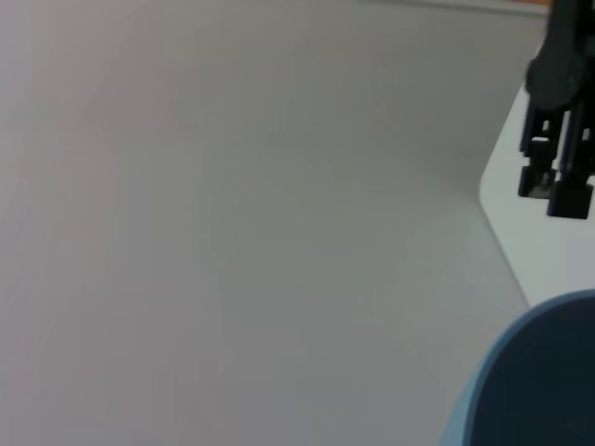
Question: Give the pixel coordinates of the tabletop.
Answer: (539, 242)

